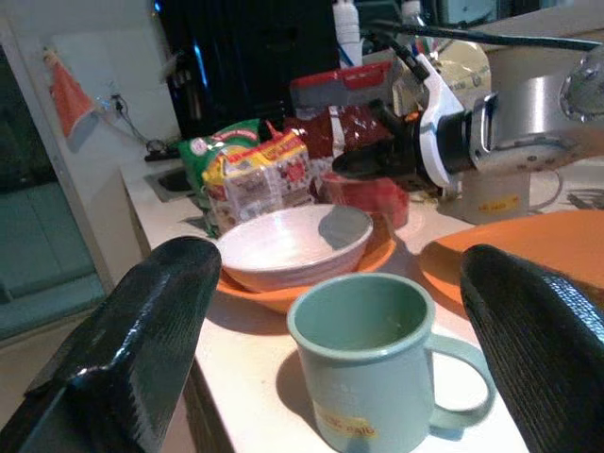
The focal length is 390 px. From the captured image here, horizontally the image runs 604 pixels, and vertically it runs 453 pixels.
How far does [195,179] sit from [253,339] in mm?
320

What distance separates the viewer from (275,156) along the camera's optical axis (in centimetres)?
55.0

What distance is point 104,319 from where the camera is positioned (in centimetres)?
6.4

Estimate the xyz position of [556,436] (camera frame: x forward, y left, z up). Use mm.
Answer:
(65, -42, -35)

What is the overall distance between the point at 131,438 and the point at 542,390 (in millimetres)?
70

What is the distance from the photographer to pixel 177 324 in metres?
0.076

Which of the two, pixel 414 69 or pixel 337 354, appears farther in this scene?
pixel 414 69

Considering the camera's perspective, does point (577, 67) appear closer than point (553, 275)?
No

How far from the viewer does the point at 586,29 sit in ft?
1.566

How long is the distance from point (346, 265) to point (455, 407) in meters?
0.138

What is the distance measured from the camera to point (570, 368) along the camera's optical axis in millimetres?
60

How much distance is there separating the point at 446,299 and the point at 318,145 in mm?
324

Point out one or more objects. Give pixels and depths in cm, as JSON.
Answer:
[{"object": "mug", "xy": [374, 368], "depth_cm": 19.9}]

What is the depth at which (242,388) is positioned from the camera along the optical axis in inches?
11.81

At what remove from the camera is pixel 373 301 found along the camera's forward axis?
0.868 ft

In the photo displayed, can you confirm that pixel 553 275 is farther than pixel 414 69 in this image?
No

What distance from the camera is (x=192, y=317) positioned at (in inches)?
3.32

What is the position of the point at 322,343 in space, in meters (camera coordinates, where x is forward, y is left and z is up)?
(0.250, -0.010, -0.076)
